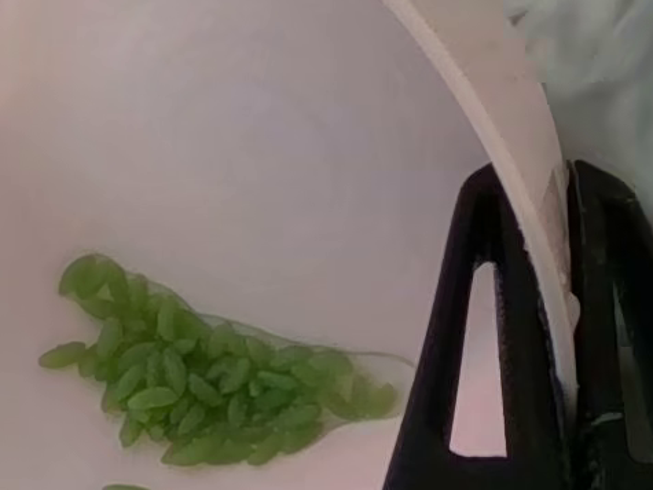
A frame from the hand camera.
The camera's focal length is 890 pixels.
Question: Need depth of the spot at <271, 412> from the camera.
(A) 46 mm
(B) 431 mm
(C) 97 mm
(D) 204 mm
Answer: (D) 204 mm

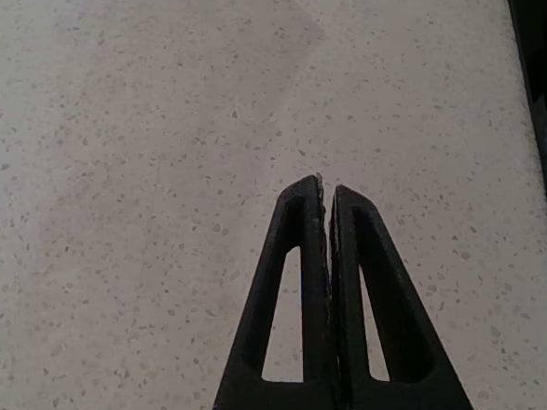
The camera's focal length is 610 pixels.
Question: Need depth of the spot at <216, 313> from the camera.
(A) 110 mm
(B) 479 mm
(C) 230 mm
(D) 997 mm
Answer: (C) 230 mm

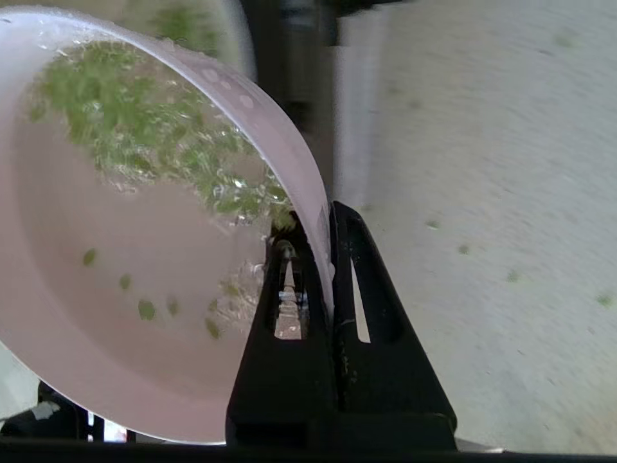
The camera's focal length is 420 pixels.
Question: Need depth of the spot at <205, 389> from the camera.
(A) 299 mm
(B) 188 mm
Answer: (B) 188 mm

